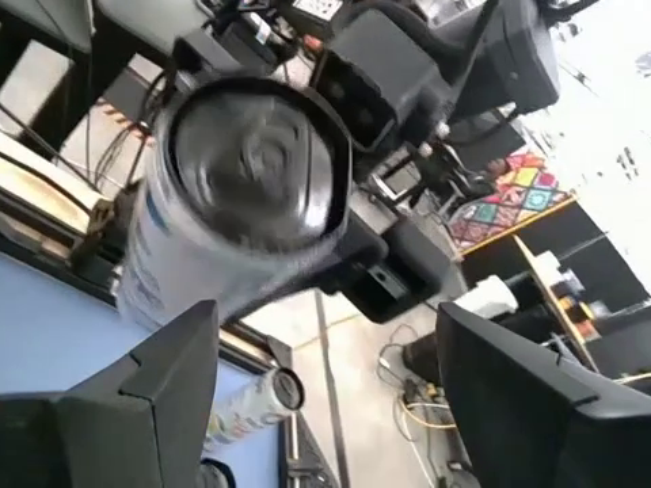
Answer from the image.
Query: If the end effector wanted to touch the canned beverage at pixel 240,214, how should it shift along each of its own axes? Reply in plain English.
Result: The fingertips need to go 2.5 cm to the left, 2.1 cm up and 2.0 cm forward.
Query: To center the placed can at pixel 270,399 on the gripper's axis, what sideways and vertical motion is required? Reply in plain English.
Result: Just 3.8 cm to the left and 28.9 cm down.
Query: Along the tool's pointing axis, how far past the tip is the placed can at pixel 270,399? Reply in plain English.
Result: 31.7 cm forward.
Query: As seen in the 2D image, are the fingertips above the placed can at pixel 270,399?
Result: Yes.
